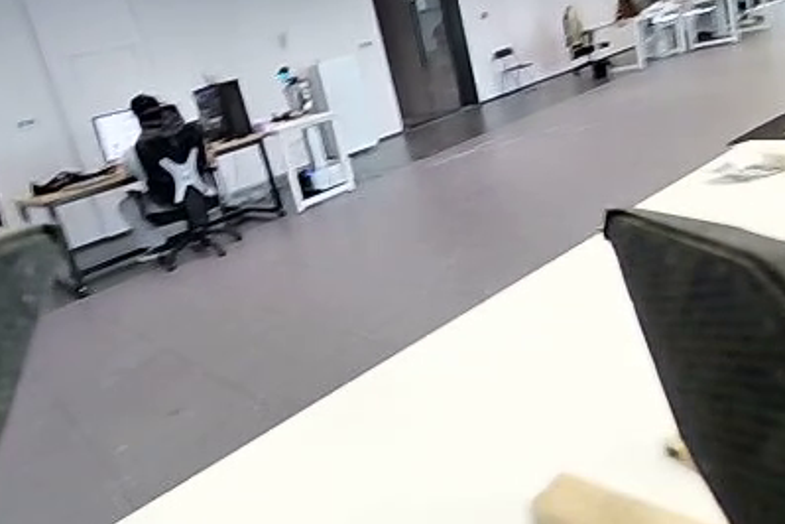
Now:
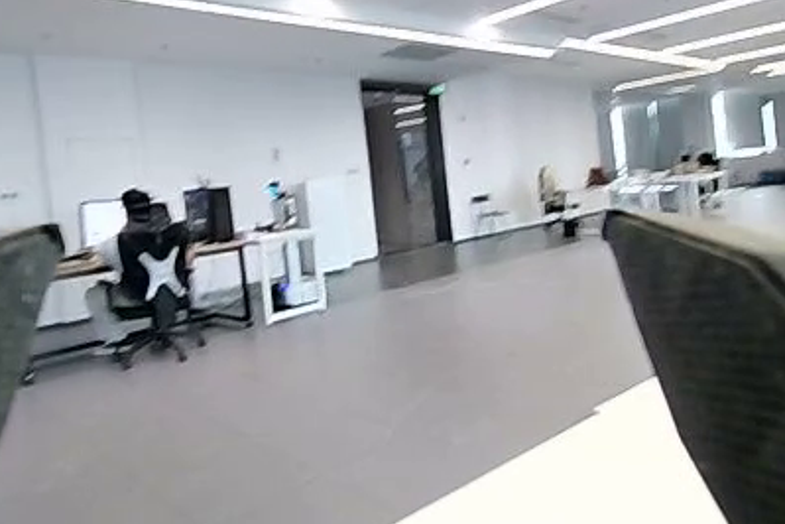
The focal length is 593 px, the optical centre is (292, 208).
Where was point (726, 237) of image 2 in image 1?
on the gripper
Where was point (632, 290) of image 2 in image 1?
on the gripper
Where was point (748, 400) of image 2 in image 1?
on the gripper
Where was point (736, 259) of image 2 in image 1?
on the gripper
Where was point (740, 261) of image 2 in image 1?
on the gripper
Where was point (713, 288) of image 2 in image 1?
on the gripper
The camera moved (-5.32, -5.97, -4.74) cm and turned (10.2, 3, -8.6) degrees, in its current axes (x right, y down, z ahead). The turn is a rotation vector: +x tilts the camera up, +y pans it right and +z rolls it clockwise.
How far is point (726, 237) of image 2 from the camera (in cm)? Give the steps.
Same point in image 1: it moves with the camera, so can't triangulate
Estimated depth ~ 7.0 cm
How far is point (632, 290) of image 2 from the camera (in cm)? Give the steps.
Same point in image 1: it moves with the camera, so can't triangulate
Estimated depth ~ 8.8 cm
